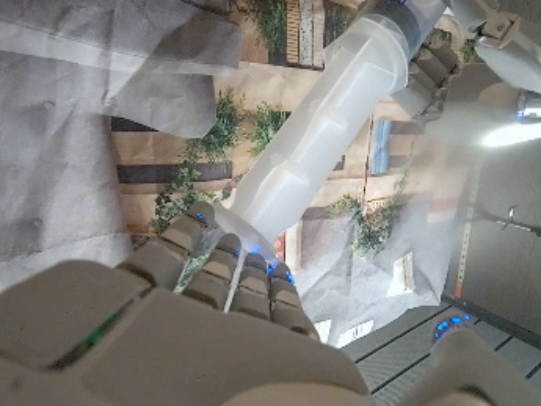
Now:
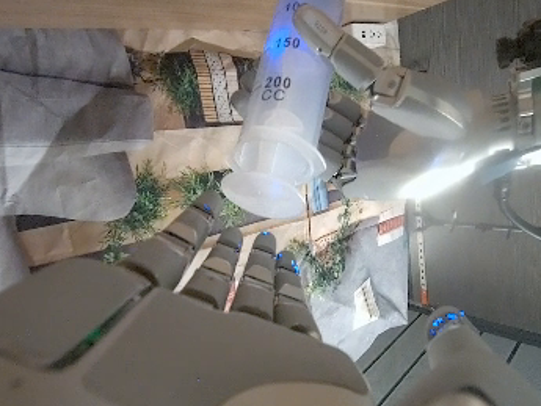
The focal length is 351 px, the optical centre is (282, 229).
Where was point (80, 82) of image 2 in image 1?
[182, 1]
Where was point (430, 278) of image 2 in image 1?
[469, 271]
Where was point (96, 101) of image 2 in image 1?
[193, 22]
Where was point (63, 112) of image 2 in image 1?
[163, 27]
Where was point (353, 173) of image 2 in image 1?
[439, 112]
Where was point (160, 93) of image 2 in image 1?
[251, 24]
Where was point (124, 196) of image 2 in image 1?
[205, 118]
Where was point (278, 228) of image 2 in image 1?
[334, 181]
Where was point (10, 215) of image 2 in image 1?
[107, 115]
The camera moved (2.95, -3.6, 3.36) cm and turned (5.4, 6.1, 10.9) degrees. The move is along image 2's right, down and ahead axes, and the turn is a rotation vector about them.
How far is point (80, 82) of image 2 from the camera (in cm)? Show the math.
Match in image 1: (182, 1)
Lens distortion: small, but non-square pixels can throw off triangulation
Depth ≈ 52.6 cm
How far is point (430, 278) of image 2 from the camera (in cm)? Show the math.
Match in image 1: (469, 271)
Lens distortion: small
With the camera's turn undone = (469, 271) rotated by (-5.4, -6.1, -10.9) degrees = (433, 270)
Parallax in y = 270 − 278 = -8 px, too small to triangulate
Depth ≈ 244.7 cm
